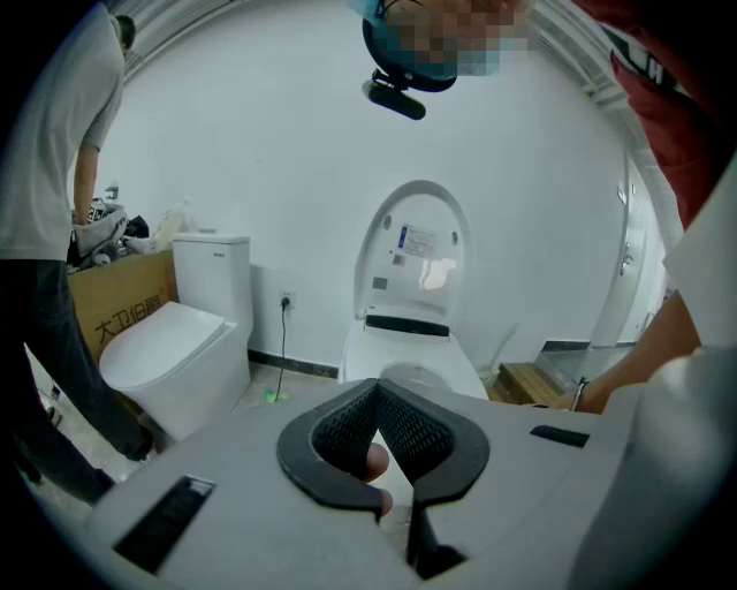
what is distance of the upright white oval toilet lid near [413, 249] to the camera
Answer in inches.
Approximately 23.8 inches
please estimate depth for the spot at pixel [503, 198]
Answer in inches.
Approximately 23.6 inches
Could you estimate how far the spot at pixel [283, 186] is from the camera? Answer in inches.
Approximately 23.4 inches
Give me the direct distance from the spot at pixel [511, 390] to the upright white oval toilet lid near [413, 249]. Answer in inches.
Approximately 38.9 inches
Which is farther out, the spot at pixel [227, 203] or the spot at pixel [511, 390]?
The spot at pixel [511, 390]
